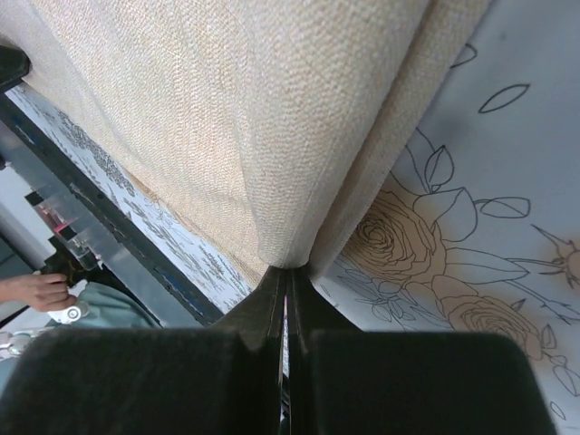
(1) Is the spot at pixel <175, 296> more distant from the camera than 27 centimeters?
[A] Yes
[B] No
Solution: [A]
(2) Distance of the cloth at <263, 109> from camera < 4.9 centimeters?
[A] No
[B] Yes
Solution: [A]
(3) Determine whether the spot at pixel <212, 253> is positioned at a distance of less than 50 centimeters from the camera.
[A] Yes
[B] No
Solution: [A]
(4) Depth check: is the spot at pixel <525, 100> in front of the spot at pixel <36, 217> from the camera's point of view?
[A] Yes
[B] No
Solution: [A]
